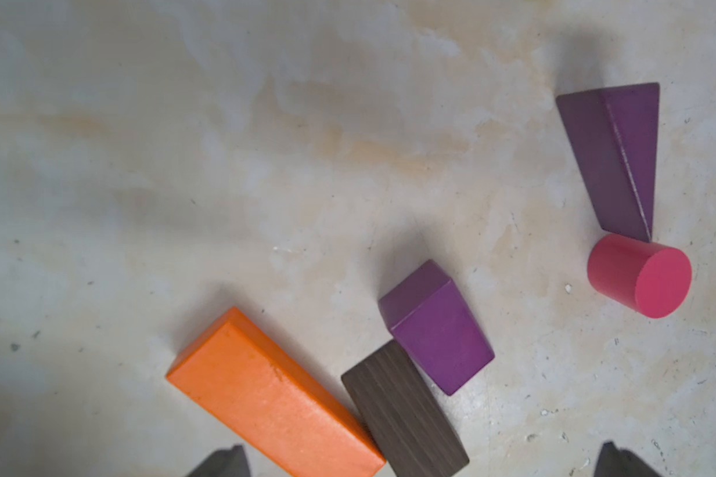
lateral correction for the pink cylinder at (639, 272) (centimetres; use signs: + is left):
-9.4
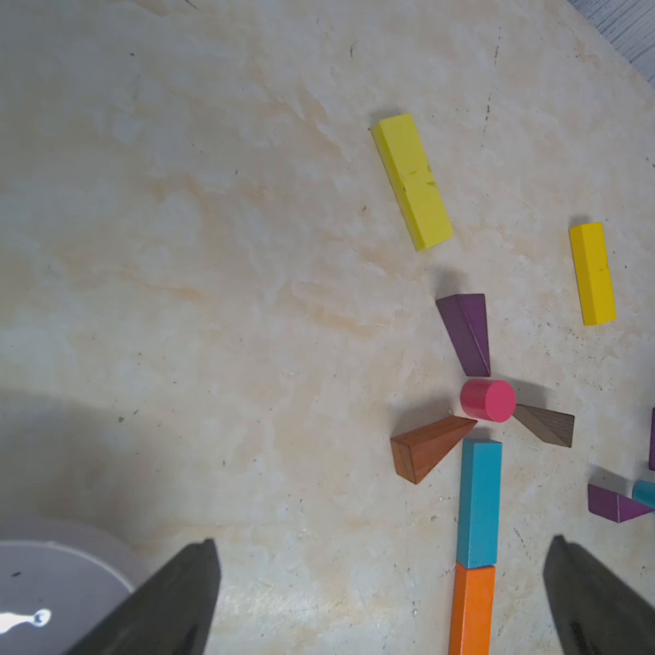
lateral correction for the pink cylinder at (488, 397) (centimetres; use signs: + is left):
-8.6
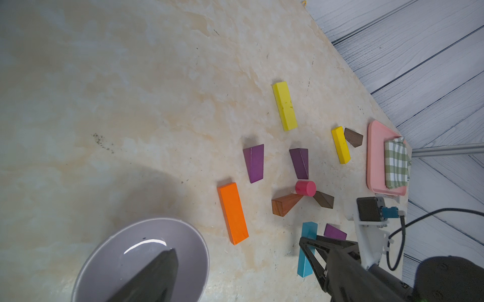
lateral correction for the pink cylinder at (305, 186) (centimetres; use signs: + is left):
-11.5
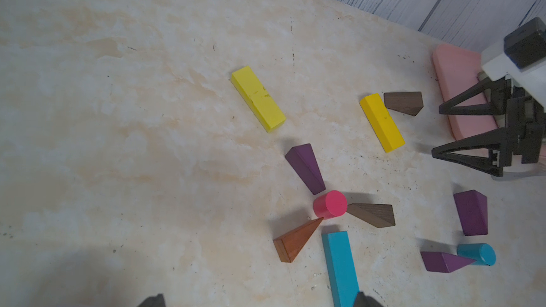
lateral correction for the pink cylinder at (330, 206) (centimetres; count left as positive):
-9.1
